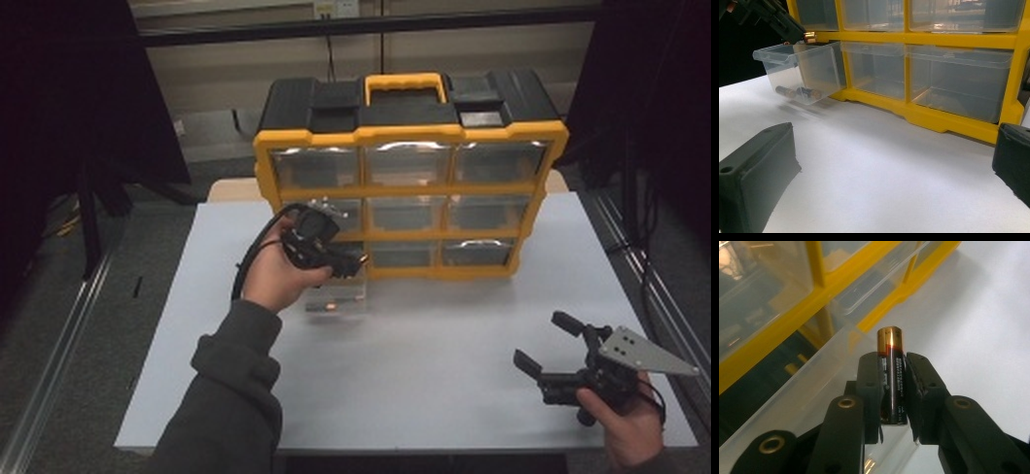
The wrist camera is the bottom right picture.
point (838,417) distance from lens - 6.4 cm
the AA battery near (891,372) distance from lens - 9.3 cm
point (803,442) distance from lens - 6.4 cm
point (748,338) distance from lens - 10.9 cm
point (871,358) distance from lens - 9.5 cm
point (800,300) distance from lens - 11.9 cm
